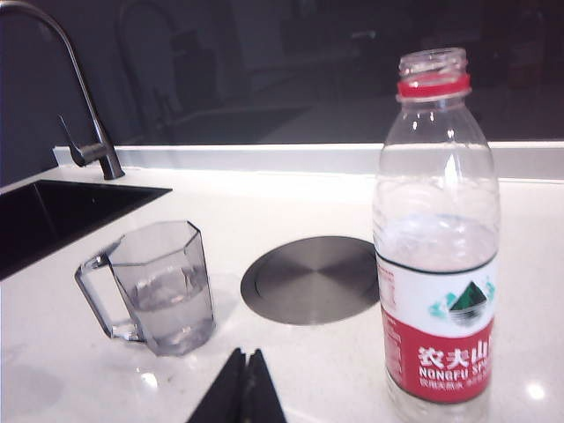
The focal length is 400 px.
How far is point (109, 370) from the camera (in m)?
0.35
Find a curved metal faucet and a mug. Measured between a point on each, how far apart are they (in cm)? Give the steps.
Curved metal faucet: pixel (102, 152), depth ≈ 101.1 cm
Mug: pixel (155, 262), depth ≈ 30.9 cm
Offset across the image ≈ 40.7 cm
Depth offset = 101.1 − 30.9 = 70.2 cm
Straight-line distance = √(offset across the image² + depth offset²) = √(40.7² + 70.2²) = 81.1 cm
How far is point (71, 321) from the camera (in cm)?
43.3
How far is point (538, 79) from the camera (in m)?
0.55
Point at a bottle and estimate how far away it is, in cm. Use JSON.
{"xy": [435, 209], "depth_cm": 18.9}
